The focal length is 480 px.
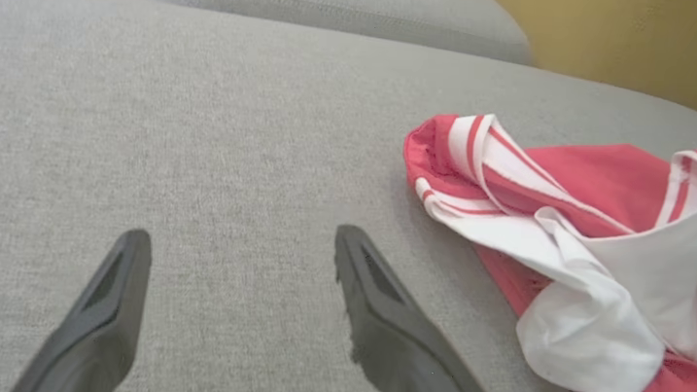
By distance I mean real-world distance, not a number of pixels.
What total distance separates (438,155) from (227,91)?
12.7cm

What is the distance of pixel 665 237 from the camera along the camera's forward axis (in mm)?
218

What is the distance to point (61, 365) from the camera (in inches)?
2.45

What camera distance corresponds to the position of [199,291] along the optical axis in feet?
0.581

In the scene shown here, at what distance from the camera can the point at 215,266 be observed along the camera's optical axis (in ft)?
0.617

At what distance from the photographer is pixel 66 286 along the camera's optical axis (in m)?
0.156

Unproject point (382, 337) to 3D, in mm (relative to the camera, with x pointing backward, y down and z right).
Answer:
(-82, 24, 5)

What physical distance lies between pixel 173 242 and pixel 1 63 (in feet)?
0.520

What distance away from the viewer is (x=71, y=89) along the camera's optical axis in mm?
234

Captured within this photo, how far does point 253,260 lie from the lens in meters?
0.197

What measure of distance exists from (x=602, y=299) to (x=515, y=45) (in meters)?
0.658

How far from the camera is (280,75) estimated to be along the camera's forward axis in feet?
1.054

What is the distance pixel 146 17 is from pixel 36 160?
19.1 centimetres

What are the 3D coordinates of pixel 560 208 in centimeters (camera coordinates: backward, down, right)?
(-23.7, 0.6, 9.3)

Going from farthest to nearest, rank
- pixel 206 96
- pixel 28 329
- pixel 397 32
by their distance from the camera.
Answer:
pixel 397 32 → pixel 206 96 → pixel 28 329

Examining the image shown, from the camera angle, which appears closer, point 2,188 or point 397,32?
point 2,188

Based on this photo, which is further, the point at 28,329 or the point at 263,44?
the point at 263,44

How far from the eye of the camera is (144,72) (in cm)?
26.9

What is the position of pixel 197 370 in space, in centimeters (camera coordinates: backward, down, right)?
(-15.7, 6.1, -5.1)

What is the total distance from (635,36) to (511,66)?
1.151 ft

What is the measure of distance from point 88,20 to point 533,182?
292 mm

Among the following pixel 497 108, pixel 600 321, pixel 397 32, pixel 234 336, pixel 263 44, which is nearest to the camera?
pixel 234 336

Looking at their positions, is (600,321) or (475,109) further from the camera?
(475,109)
